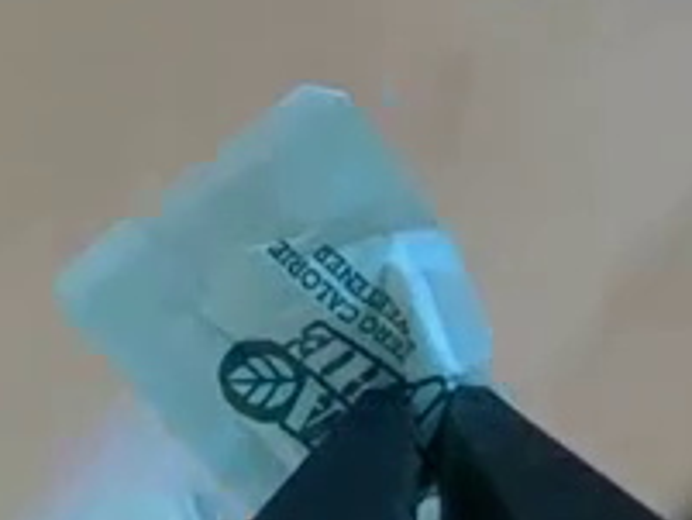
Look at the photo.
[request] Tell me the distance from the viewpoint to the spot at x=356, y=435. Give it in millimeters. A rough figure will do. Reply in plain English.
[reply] 93 millimeters or so.
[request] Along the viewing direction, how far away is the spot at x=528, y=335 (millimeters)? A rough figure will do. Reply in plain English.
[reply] Estimated at 193 millimeters.
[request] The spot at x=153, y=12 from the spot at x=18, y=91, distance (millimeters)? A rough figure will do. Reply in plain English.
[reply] I'd say 23 millimeters.
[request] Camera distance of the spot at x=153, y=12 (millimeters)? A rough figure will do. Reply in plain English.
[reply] Roughly 161 millimeters from the viewpoint.
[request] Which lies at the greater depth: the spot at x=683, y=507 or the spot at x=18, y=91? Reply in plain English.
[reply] My answer is the spot at x=683, y=507.
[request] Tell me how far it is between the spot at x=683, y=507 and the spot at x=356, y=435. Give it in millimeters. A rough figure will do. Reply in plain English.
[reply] Around 140 millimeters, point to point.
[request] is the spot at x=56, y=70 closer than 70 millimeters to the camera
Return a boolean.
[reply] False
